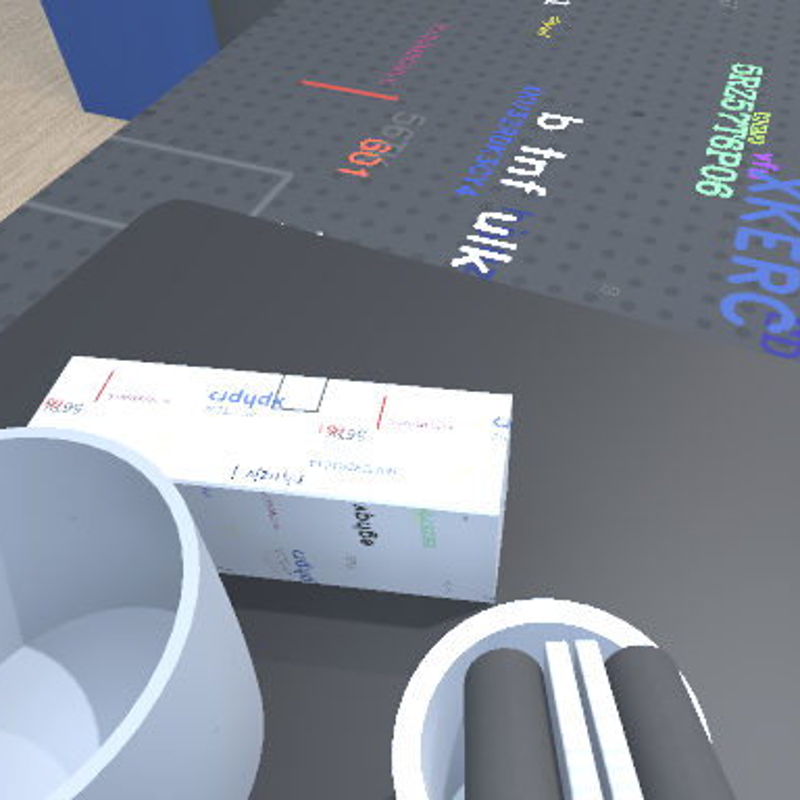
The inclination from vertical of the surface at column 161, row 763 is 1 degree.
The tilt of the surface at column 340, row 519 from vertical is 0 degrees.
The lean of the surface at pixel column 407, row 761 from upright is 90 degrees.
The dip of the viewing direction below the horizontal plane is 48 degrees.
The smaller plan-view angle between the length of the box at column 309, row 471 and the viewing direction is 75 degrees.
